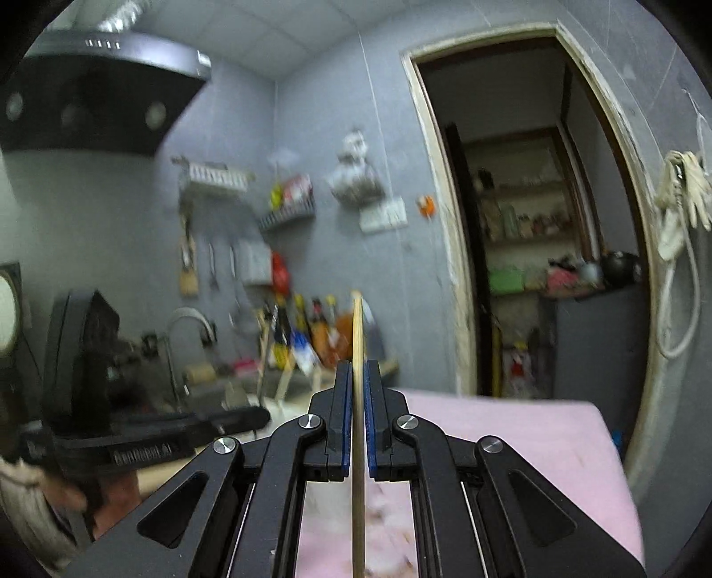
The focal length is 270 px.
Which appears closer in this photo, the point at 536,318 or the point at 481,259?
the point at 481,259

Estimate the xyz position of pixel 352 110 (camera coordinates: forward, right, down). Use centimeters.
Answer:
(95.4, -0.4, -77.8)

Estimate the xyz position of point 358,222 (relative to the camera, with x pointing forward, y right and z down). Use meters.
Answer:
(0.976, 0.017, -0.272)

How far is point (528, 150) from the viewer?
5.274 ft

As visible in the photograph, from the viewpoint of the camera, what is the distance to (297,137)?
1127 mm

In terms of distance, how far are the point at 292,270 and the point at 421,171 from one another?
0.676m

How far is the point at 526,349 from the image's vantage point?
1573 mm

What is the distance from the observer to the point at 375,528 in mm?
214

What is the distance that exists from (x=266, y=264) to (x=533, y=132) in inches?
81.94

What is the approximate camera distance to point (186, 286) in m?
0.829

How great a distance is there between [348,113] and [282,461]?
1.216 m

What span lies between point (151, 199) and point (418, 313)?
1.010m

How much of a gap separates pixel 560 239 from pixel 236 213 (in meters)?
2.102

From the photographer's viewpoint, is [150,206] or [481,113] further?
[481,113]

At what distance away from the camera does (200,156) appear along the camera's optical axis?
2.880ft

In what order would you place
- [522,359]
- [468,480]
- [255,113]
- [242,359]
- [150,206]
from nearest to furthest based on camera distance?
[468,480], [150,206], [242,359], [255,113], [522,359]

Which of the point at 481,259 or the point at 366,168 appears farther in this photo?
the point at 481,259

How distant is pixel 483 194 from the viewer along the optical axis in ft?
5.974

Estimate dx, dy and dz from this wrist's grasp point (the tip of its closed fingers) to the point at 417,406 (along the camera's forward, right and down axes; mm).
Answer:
(383, 129, 184)

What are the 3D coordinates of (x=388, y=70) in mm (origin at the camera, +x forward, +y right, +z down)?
(842, 148, -943)

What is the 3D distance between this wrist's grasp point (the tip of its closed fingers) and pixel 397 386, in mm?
862

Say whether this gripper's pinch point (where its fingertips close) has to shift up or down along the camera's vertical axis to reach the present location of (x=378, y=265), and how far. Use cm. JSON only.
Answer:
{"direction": "up", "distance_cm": 14.7}

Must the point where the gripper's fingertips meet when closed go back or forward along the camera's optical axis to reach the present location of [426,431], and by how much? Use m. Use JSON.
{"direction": "back", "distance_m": 0.055}

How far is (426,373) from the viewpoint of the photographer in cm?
87.1

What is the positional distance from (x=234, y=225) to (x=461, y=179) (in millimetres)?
1343

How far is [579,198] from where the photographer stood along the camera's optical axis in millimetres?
1349

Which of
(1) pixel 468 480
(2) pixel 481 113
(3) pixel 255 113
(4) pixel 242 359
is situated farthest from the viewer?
(2) pixel 481 113
